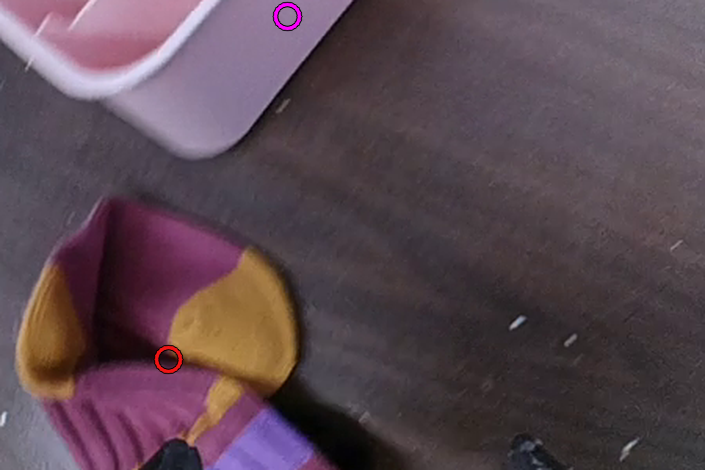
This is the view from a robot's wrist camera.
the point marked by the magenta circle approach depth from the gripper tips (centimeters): 13.4
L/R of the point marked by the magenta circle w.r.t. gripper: left
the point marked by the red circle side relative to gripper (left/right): left
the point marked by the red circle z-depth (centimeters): 17.9
